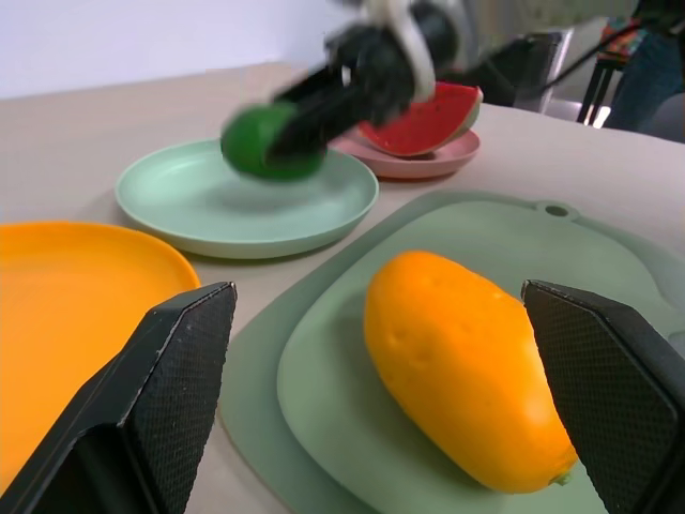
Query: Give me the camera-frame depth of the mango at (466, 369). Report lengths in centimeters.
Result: 13.5 centimeters
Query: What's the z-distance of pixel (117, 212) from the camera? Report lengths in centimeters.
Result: 29.9 centimeters
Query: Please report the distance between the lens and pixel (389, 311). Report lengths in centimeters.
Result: 16.5 centimeters
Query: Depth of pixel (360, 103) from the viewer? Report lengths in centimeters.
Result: 25.9 centimeters
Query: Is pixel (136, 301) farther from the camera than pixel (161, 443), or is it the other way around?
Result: pixel (136, 301)
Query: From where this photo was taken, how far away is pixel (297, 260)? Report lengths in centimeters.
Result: 25.6 centimeters
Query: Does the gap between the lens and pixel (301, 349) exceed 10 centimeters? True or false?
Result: true
